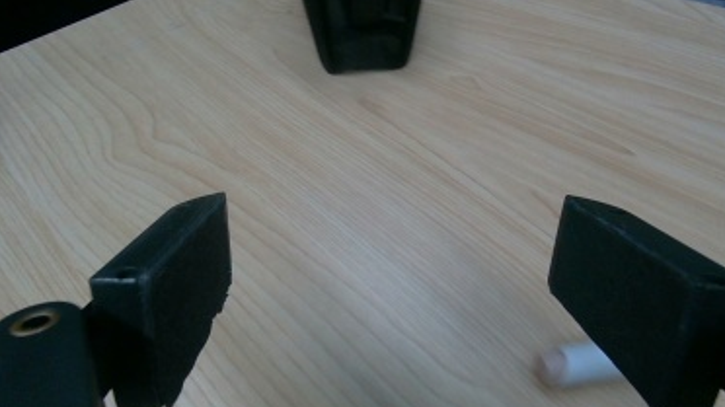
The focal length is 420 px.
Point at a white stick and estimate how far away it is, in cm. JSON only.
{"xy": [573, 365], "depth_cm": 14.4}
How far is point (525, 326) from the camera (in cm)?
16.5
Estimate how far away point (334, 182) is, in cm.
22.2
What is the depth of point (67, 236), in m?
0.211
